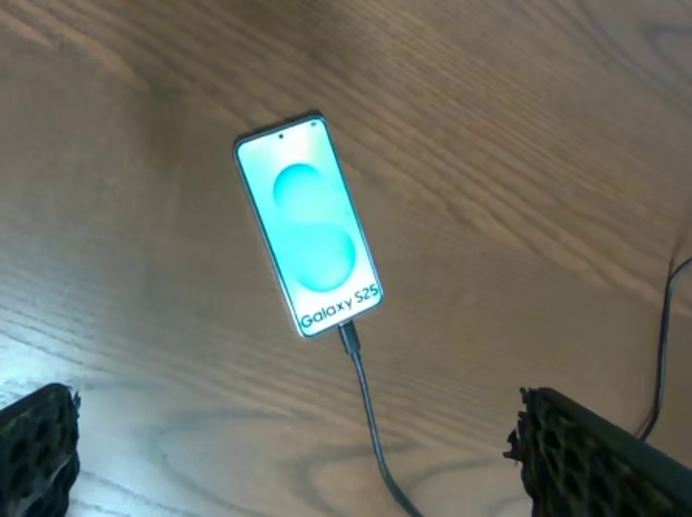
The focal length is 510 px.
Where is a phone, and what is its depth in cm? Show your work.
Pixel: (286, 157)
Edge pixels: (276, 126), (343, 320)
Apparent size = √((343 - 276)² + (320 - 126)²) = 205 px
Actual size ≈ 14.6 cm
Depth = focal length × actual size / apparent size = 510 × 14.6 / 205 = 36.3 cm
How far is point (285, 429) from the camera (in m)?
0.365
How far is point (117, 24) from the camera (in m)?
0.314
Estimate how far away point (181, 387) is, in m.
0.337
